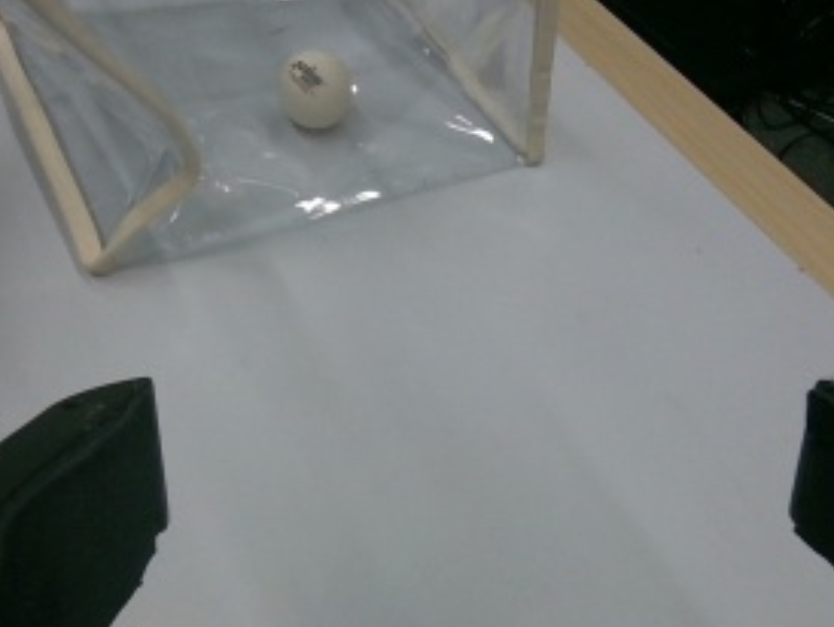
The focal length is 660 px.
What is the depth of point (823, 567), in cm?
26.3
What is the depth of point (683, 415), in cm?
29.5
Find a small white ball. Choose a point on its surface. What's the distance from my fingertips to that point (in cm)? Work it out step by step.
Where the fingertips would meet: pixel (474, 400), depth ≈ 11.2 cm
Small white ball: pixel (311, 74), depth ≈ 36.2 cm
Forward = object depth - fingertip depth = 36.2 - 11.2 = 25.0 cm
Right of the fingertips ≈ -6.9 cm
Down from the fingertips ≈ -16.4 cm
Straight-line distance = √(forward² + right² + down²) = √(25.0² + (-6.9)² + (-16.4)²) = 30.7 cm
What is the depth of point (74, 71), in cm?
36.2
